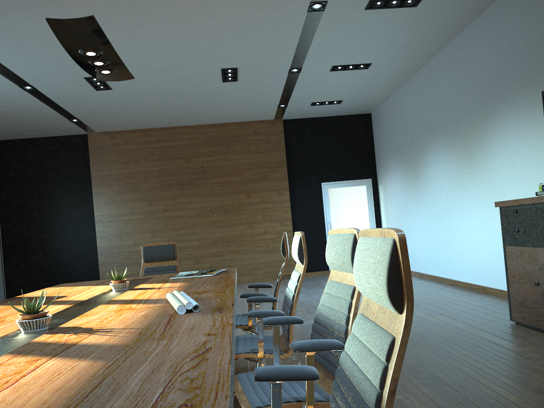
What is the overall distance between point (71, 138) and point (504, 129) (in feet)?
29.2

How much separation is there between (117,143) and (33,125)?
1.74 m

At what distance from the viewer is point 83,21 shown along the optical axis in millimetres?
3003

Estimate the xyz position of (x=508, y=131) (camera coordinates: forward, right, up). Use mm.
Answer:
(5751, 2892, 1152)

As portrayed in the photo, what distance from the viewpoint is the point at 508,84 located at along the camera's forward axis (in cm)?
567

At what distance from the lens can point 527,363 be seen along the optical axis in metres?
3.47

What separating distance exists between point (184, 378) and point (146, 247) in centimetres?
429

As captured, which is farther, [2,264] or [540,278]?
[2,264]

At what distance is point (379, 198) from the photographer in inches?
438

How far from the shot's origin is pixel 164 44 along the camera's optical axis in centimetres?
619

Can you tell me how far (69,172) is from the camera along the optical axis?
34.9 feet

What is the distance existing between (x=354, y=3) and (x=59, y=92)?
4.98 m

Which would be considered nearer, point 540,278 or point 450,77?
point 540,278

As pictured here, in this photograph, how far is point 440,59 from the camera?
7391mm

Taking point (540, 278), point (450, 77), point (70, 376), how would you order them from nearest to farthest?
point (70, 376) < point (540, 278) < point (450, 77)

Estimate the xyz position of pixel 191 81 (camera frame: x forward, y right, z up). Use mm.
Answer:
(7755, -1326, 2376)

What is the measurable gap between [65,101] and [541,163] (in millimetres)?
7364

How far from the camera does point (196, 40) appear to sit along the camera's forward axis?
20.2ft

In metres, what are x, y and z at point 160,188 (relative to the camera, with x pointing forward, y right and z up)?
(10.67, -2.52, 0.84)

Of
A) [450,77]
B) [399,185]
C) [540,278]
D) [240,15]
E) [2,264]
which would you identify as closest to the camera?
[540,278]

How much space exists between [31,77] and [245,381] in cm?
647

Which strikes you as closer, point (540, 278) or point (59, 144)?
point (540, 278)

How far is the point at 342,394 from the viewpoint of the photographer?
1.38 metres
